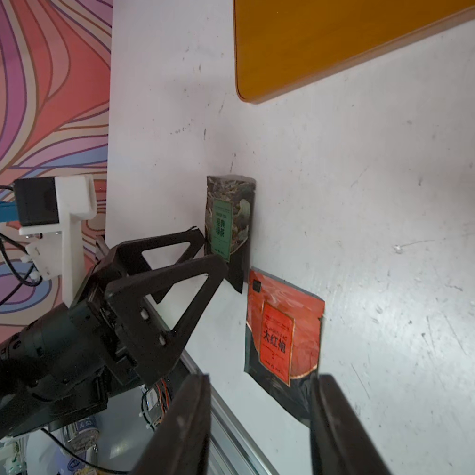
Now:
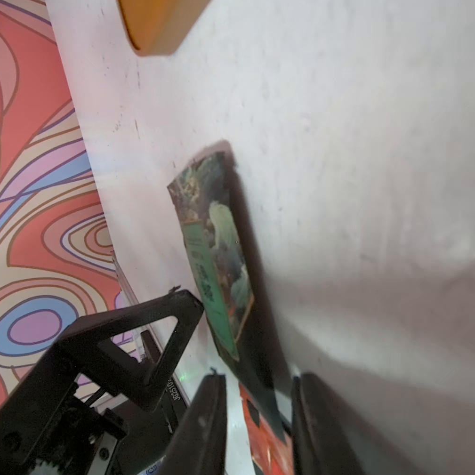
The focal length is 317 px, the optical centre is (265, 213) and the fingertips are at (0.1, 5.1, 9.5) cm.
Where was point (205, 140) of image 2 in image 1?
[259, 163]
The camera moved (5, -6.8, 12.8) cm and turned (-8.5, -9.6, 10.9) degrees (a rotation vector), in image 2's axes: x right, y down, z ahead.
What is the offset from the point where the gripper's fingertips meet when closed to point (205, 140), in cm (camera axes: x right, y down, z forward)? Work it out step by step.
Match in image 1: (259, 163)
Lens distortion: small
With the camera's turn undone = (259, 163) rotated by (8.5, 9.6, -10.9) degrees = (299, 110)
Parallax in x = 299 - 205 = 94 px
Pixels from centre = 299 - 265 = 34 px
Depth = (focal length * move right - pixels from centre * move ahead) / parallax = (317 * 5 - 34 * 12.8) / 94 = (1585 - 435.2) / 94 = 1149.8 / 94 = 12.2 cm
Right of the camera ≈ -2.3 cm
Down from the camera ≈ -2.6 cm
Offset = (right, down, depth) - fingertips = (-2.3, -2.6, 12.2) - (0.1, 5.1, 9.5) = (-2.4, -7.7, 2.7) cm
Would closing now pinch that exact spot? no
